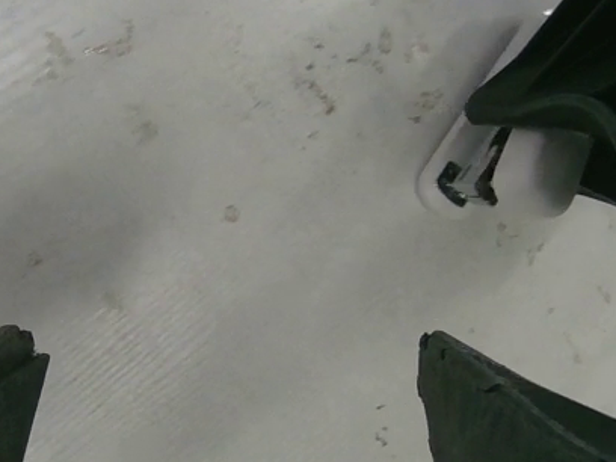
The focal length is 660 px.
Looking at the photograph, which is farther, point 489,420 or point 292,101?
point 292,101

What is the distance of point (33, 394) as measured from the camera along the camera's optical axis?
13.8 centimetres

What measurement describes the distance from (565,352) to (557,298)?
0.031 m

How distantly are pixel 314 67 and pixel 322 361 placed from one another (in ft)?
0.412

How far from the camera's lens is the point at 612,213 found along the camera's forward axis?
36.1cm

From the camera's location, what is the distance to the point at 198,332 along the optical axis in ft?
0.853

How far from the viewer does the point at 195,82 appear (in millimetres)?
250

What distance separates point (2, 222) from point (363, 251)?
150 mm

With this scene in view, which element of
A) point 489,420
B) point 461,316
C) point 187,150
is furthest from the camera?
point 461,316

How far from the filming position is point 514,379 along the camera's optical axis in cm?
11.1

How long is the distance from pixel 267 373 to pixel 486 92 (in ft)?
0.482

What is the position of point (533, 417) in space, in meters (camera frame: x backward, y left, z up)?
(-0.094, -0.032, -0.026)

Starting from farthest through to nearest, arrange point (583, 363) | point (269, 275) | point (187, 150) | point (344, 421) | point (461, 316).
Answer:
point (583, 363) > point (461, 316) > point (344, 421) > point (269, 275) > point (187, 150)

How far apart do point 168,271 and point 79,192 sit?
0.149ft

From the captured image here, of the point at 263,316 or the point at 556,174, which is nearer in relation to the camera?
the point at 556,174

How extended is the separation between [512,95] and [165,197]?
0.138 meters

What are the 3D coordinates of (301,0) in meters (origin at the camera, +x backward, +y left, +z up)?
(-0.267, 0.003, 0.092)

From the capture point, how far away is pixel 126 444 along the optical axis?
9.84 inches

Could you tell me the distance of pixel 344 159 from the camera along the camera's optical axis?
28.4cm

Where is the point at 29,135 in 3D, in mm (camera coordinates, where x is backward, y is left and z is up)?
(-224, 98, 34)

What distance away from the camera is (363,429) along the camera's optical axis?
0.302 m

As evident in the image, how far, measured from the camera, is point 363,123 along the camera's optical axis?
28.6 cm

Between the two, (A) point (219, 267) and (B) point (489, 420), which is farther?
(A) point (219, 267)
